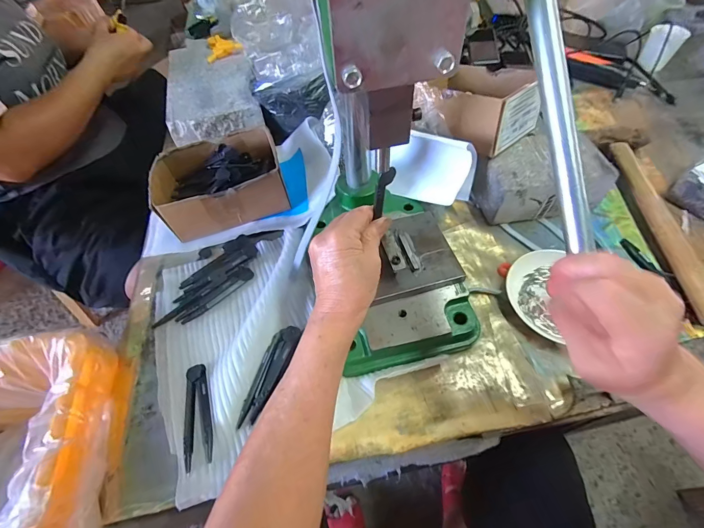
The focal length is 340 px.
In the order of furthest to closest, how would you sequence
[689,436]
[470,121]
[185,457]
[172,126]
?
[172,126]
[470,121]
[185,457]
[689,436]

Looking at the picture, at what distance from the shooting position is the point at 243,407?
1.092 feet

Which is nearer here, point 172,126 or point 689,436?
point 689,436

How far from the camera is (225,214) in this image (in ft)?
1.437

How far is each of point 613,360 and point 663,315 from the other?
0.035 metres

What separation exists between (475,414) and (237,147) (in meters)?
0.459

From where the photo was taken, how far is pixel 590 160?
1.434 feet

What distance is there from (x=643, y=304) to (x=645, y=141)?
49.8 cm

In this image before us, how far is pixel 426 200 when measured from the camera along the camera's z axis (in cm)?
44.9

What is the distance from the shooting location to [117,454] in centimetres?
33.0

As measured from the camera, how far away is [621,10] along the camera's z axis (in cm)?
64.0

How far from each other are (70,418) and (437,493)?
0.697m

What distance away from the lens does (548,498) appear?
0.433 metres

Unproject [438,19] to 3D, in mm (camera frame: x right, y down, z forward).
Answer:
(46, -132, 185)

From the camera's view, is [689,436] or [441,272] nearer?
[689,436]

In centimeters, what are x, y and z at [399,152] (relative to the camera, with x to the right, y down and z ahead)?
(6.3, -15.0, 46.1)

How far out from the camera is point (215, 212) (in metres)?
0.430

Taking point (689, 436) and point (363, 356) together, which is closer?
point (689, 436)

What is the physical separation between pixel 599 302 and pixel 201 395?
1.125 feet

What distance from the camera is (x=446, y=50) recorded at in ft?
0.649

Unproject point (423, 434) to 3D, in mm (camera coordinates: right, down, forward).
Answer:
(65, 154, 310)

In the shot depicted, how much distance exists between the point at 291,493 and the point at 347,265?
0.163 meters

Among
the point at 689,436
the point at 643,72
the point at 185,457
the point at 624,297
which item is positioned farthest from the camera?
the point at 643,72
